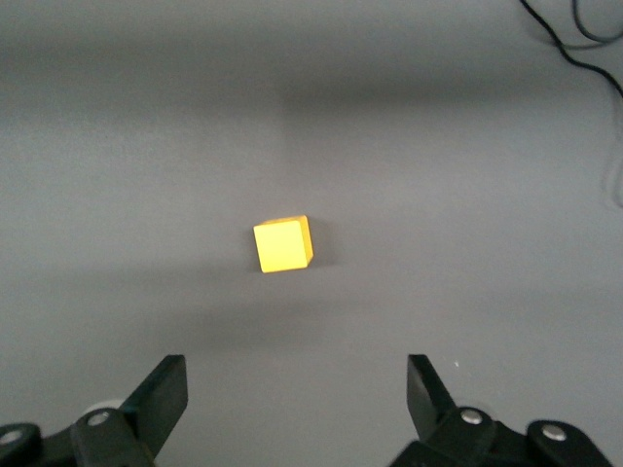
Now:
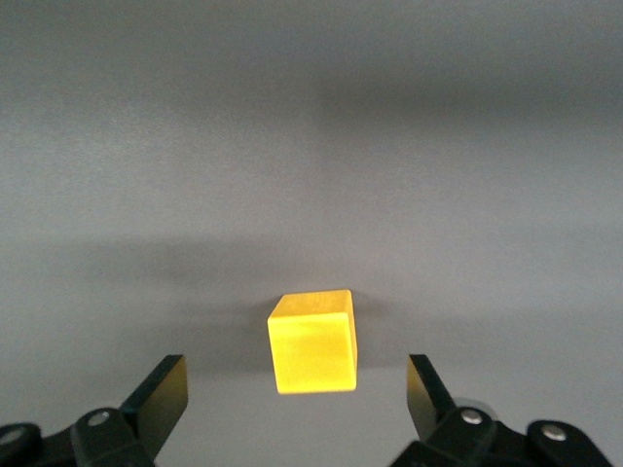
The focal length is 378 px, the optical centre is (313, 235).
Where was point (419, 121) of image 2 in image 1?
[339, 112]
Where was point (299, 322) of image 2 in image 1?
[268, 229]
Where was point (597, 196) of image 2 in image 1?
[453, 153]
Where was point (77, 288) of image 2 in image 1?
[138, 225]
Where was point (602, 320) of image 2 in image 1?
[463, 232]
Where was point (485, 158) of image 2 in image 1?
[381, 133]
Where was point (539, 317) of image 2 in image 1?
[424, 231]
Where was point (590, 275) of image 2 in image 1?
[453, 203]
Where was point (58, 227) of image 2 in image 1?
[126, 187]
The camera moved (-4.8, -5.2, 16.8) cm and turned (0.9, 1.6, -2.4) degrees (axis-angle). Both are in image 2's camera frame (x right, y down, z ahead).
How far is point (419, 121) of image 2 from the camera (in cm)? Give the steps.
Same point in image 1: (339, 112)
Lens distortion: small
Corrected for the turn = (339, 112) rotated by (-0.9, -1.6, 2.4) degrees = (333, 120)
Disparity in x = 333 - 419 = -86 px
Pixels from centre = 333 - 313 = 20 px
Depth = (focal length × move right - pixels from centre × move ahead) / disparity = (378 × (-4.8) - 20 × 16.8) / (-86) = (-1814.4 - 336) / (-86) = -2150.4 / (-86) = 25.0 cm
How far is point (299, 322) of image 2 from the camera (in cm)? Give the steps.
Same point in image 1: (268, 229)
Lens distortion: small
Corrected for the turn = (268, 229) rotated by (-0.9, -1.6, 2.4) degrees = (257, 233)
Disparity in y = 233 - 322 = -89 px
Pixels from centre = 233 - 235 = -2 px
Depth = (focal length × move down - pixels from centre × move ahead) / disparity = (378 × (-5.2) - (-2) × 16.8) / (-89) = (-1965.6 - (-33.6)) / (-89) = -1932 / (-89) = 21.7 cm
